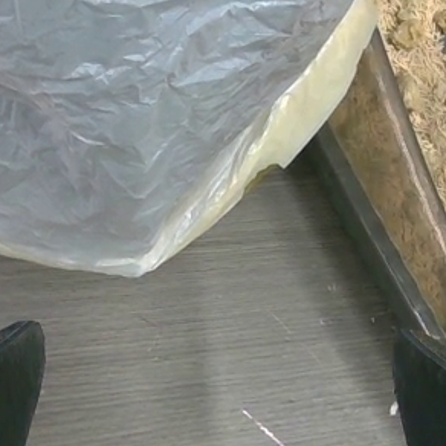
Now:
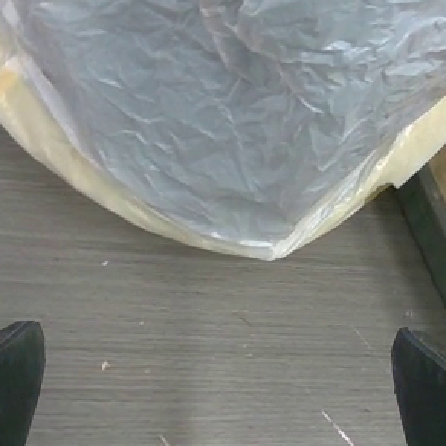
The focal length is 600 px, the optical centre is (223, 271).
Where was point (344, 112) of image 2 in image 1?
[131, 141]
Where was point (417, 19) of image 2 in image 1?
[196, 14]
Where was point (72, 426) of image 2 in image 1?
out of view
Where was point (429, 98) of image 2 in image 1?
[278, 81]
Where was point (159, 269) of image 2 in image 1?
[45, 277]
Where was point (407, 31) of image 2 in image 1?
[183, 33]
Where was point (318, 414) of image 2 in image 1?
[237, 413]
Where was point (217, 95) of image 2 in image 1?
out of view
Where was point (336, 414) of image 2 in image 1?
[257, 410]
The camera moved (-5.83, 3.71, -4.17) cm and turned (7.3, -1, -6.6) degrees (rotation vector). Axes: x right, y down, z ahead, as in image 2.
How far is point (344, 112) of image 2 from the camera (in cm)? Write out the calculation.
Same point in image 1: (131, 141)
Lens distortion: small
With the camera's turn undone = (131, 141) rotated by (-7.3, 1, 6.6) degrees = (154, 211)
Disparity in x = 154 - 344 = -190 px
Pixels from centre = 154 - 223 = -69 px
Depth = (focal length * move right - pixels from centre * move ahead) / disparity = (600 * (-5.83) - (-69) * (-4.17)) / (-190) = (-3498 - 287.73) / (-190) = -3785.73 / (-190) = 19.9 cm
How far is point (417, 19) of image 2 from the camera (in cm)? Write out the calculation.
Same point in image 1: (196, 14)
Lens distortion: small
With the camera's turn undone = (196, 14) rotated by (-7.3, 1, 6.6) degrees = (232, 99)
Disparity in x = 232 - 417 = -185 px
Pixels from centre = 232 - 223 = 9 px
Depth = (focal length * move right - pixels from centre * move ahead) / disparity = (600 * (-5.83) - 9 * (-4.17)) / (-185) = (-3498 - (-37.53)) / (-185) = -3460.47 / (-185) = 18.7 cm
